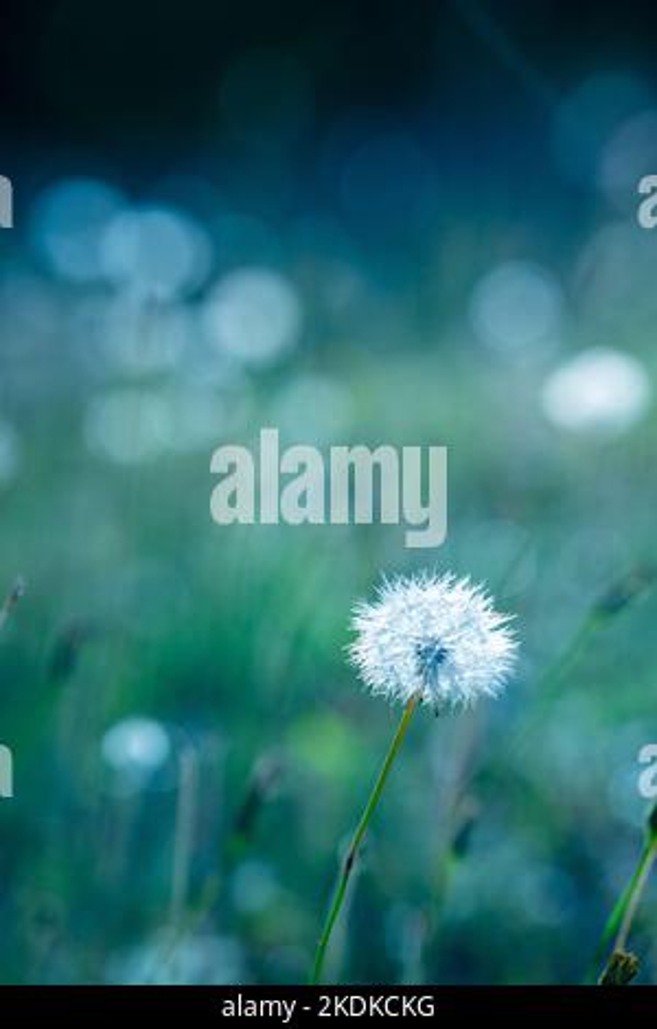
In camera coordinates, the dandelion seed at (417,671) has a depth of 41.1 cm.
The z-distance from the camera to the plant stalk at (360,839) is 39.6 cm.
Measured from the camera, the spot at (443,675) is 40.8 cm away.
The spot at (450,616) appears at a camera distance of 42.1 cm.
